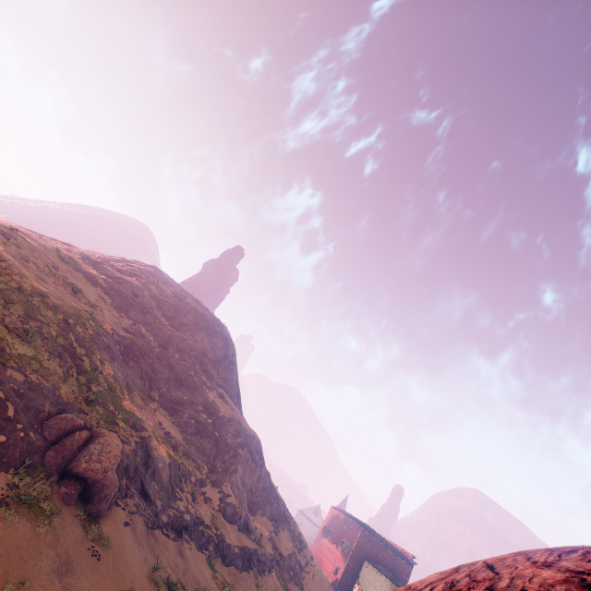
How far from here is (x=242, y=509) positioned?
32469 mm

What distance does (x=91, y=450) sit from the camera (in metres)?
16.2

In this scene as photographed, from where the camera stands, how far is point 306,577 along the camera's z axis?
38656 millimetres

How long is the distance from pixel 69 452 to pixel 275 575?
27830mm

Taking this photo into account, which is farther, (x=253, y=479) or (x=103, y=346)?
(x=253, y=479)

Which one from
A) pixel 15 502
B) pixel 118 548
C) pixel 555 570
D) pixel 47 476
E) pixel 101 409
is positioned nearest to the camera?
pixel 555 570

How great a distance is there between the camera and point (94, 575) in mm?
12789

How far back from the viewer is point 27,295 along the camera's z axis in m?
21.0

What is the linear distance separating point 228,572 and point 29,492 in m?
18.1

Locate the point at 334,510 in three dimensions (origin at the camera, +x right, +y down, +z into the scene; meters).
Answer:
(9.06, 49.54, 68.19)

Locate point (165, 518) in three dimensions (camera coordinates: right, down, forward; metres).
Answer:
(-9.08, 15.61, 20.69)

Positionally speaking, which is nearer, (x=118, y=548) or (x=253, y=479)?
(x=118, y=548)

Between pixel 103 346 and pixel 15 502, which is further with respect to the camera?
pixel 103 346

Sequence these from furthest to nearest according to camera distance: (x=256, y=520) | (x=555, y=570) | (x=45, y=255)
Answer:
(x=256, y=520)
(x=45, y=255)
(x=555, y=570)

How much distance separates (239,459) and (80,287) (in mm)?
27305

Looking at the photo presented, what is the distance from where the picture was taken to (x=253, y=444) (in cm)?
4284

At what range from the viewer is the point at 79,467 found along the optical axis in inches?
597

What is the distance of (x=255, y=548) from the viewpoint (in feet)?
94.7

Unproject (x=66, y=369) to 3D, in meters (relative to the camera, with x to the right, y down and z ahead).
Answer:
(-15.57, 5.04, 20.05)

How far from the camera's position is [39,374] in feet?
55.6

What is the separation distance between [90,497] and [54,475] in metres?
2.17

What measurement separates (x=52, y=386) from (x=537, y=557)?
905 inches

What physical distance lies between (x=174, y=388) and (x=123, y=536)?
20.7 metres
